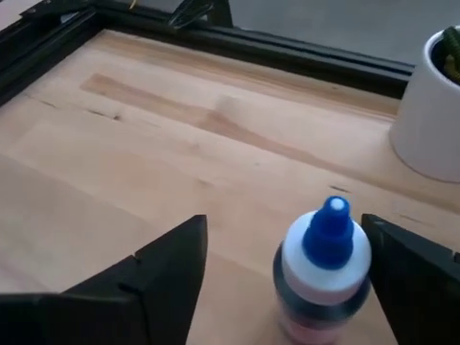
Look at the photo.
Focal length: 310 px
Reading the photo left to right like a line of English text, do you come to the blue-capped bottle located at (322, 258) after or before the photo's centre?
Answer: after
If this image were split down the middle into two tiles, which tile would lack the blue-capped bottle located at (322, 258), right or left?
Answer: left
